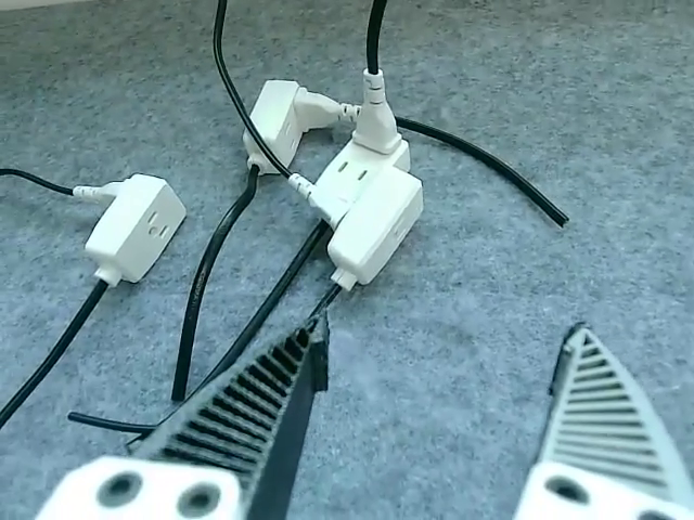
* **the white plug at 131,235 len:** 5.4 centimeters
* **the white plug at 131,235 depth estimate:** 22.6 centimeters
